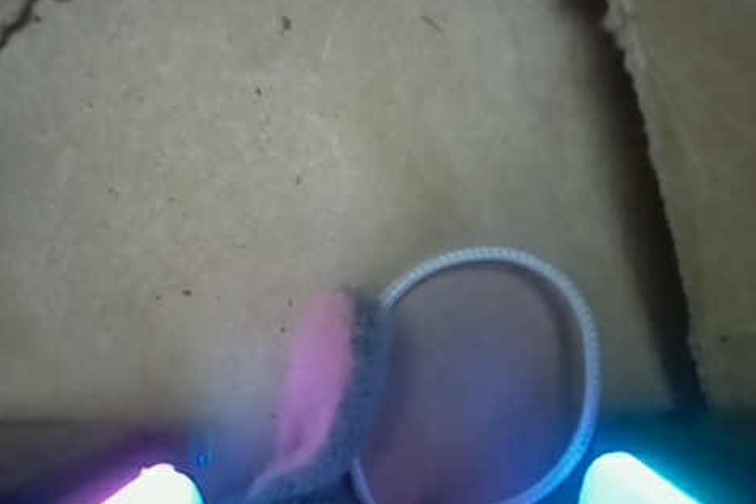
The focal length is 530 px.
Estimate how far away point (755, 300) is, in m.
0.070
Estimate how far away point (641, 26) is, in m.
0.066
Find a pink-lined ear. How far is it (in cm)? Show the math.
Position in the image: (322, 362)
Endpoints: (291, 473), (339, 292)
Apparent size = √((339 − 291)² + (473 − 292)²) = 187 px
Actual size ≈ 2.5 cm
Depth = focal length × actual size / apparent size = 530 × 2.5 / 187 = 7.1 cm
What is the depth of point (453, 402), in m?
0.074
